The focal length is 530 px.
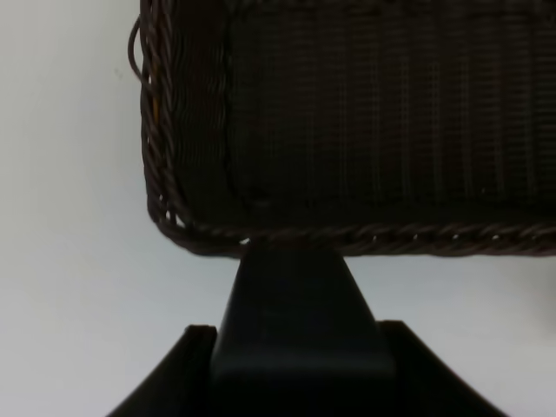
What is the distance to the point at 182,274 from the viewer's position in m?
0.34

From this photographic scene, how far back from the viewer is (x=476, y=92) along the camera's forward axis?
348 mm

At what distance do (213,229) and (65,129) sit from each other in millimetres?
150

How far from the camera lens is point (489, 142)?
0.35m

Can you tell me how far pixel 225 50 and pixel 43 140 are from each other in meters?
0.13

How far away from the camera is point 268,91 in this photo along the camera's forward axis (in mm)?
340

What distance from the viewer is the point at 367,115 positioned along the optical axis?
1.122ft

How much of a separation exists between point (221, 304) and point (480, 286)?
0.17 meters

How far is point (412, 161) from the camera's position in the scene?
343 millimetres

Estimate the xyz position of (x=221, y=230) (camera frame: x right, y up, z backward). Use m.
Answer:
(-0.029, -0.009, -0.245)

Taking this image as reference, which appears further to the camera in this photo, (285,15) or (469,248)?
(285,15)

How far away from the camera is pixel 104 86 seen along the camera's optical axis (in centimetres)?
33.6

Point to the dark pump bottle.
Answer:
(295, 291)

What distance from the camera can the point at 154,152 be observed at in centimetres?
24.8

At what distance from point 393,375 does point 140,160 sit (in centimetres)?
27.5

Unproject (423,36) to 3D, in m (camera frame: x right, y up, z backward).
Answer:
(0.091, 0.114, -0.345)
